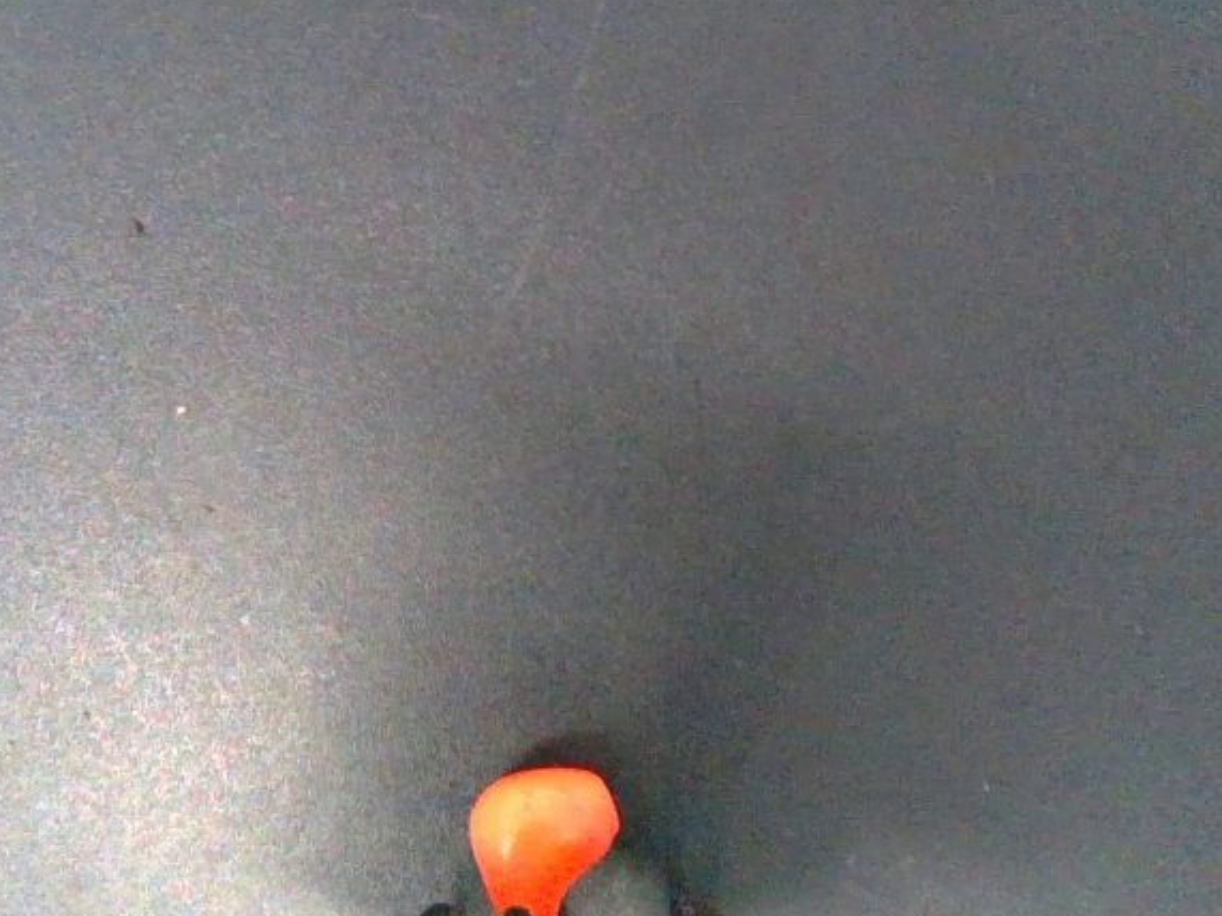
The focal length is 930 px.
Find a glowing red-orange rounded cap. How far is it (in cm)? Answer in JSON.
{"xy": [544, 814], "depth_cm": 10.5}
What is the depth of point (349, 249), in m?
0.11
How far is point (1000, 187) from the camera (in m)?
0.11
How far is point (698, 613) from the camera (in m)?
0.11
